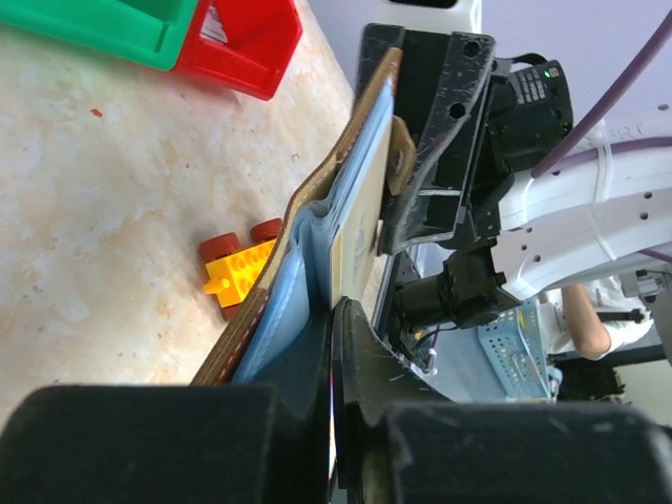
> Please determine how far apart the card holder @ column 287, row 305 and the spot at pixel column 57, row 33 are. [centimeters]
That's roughly 22.8 cm.
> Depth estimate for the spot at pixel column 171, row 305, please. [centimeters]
The depth is 28.7 cm.
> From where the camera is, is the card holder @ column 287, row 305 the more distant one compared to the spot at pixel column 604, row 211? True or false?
False
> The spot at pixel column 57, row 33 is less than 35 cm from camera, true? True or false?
True
